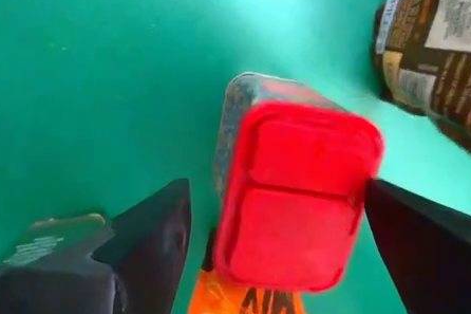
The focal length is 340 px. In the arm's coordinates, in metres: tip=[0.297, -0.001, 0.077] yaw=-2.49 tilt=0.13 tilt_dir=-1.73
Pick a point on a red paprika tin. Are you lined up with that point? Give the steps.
Red paprika tin: at (296, 197)
Spot straight below the gripper: (284, 192)
Gap right in the image ~ 0.003 m
Gap up in the image ~ 0.002 m
Image right, in the arm's axes = (cos(yaw), sin(yaw)) = (cos(-2.49), sin(-2.49)) = (-0.795, -0.606)
Image up, in the arm's axes = (-sin(yaw), cos(yaw)) = (0.606, -0.795)
Move = gap right * image right + gap up * image up = 0.003 * (-0.795, -0.606) + 0.002 * (0.606, -0.795) = (-0.001, -0.003) m
Goal = tip + move = (0.297, -0.001) + (-0.001, -0.003) = (0.296, -0.004) m
Distance to move = sqrt((-0.001)**2 + (-0.003)**2) = 0.003 m
Lined up (within 0.02 m)? 0.003 < 0.02, so yes
